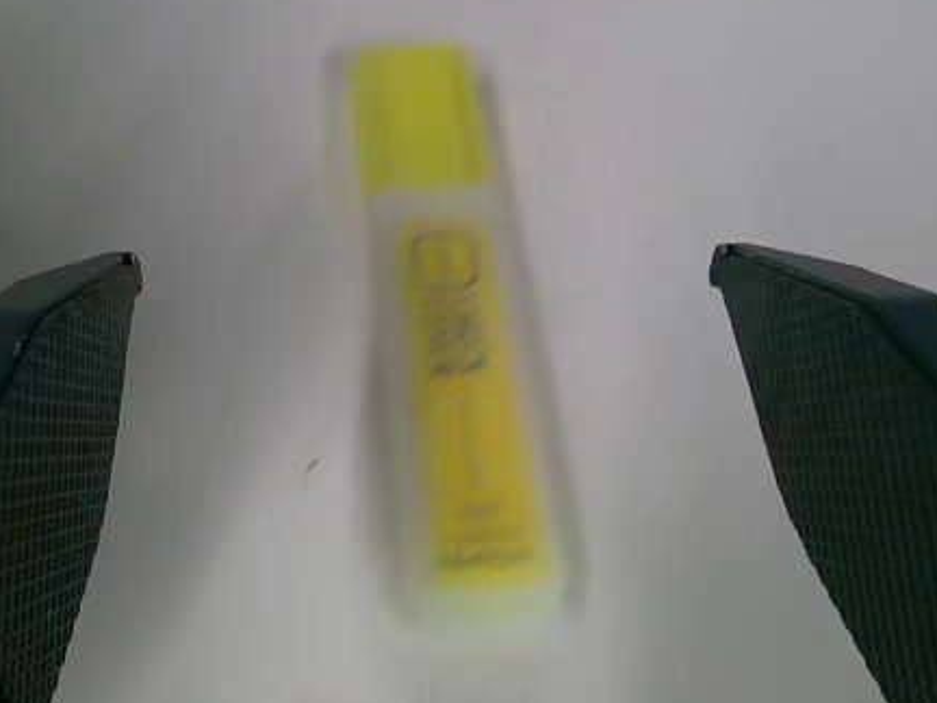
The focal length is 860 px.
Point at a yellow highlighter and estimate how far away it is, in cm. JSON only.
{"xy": [478, 517], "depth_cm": 14.9}
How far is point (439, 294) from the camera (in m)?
0.168
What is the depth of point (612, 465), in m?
0.156
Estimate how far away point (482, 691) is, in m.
0.141
